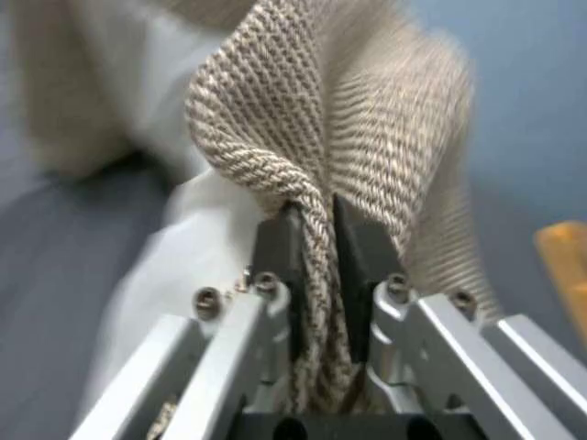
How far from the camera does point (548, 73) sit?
34.8 centimetres

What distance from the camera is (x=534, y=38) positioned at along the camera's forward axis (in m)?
0.351

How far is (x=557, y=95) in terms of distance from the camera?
1.139 ft
